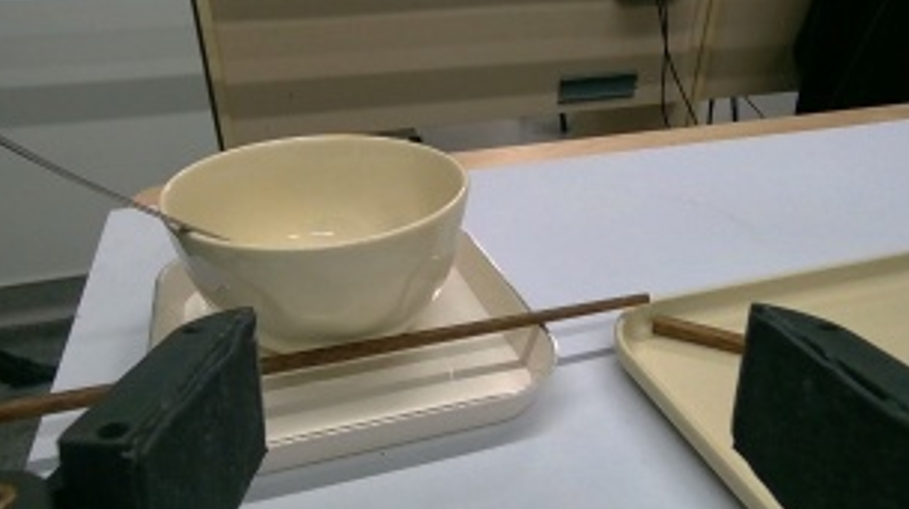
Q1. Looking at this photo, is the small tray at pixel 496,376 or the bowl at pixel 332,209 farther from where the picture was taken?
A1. The bowl

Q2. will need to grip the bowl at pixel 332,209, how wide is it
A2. 10.0 cm

